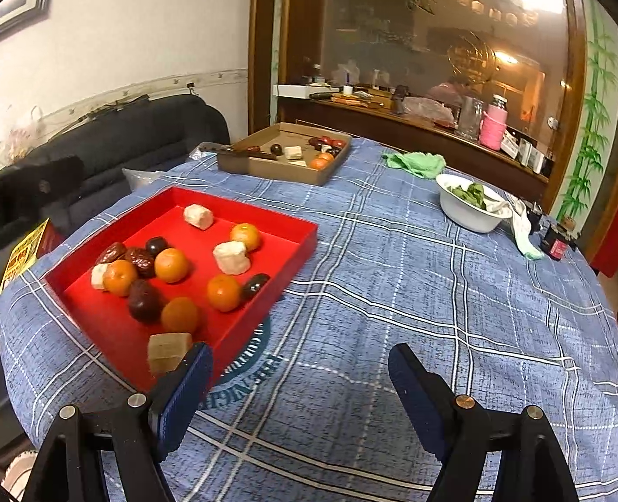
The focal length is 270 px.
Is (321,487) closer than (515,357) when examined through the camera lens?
Yes

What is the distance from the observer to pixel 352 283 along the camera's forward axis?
26.3cm

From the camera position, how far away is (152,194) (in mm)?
393

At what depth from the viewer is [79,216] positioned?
2.530 feet

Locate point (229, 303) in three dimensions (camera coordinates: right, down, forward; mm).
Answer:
(-67, 44, 217)

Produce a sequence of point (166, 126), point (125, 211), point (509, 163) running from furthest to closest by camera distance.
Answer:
point (166, 126), point (509, 163), point (125, 211)

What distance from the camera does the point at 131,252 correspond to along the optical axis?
243mm

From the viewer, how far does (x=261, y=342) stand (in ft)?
0.682

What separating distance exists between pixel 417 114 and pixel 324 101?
1.242 feet

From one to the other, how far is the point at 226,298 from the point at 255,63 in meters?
1.468

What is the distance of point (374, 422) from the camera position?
0.157m

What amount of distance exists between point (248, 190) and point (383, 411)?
369 mm

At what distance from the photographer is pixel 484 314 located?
0.808 feet

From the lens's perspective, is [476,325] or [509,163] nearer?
[476,325]

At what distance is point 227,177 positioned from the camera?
45.7 centimetres

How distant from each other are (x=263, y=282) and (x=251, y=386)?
90 millimetres

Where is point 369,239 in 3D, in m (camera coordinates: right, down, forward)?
(0.077, -0.015, 0.338)

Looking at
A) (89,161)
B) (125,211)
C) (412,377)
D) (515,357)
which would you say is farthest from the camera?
(89,161)

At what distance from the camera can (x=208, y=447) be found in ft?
0.431

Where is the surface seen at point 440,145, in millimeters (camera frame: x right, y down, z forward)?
(437, -359, 771)

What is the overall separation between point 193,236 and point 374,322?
0.771 feet

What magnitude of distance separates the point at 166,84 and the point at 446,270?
153.5cm
